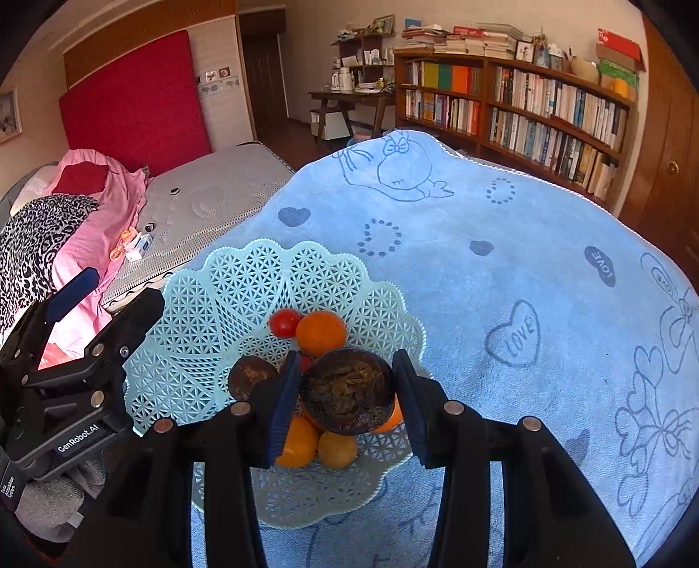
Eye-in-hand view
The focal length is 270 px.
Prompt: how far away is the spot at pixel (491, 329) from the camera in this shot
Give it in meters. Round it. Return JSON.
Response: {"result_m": 0.2}

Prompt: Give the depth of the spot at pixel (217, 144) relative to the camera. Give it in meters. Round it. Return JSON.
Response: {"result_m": 2.8}

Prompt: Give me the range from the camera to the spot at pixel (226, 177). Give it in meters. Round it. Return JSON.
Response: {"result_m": 1.5}

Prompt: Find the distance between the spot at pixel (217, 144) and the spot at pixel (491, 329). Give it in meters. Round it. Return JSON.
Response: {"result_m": 3.6}

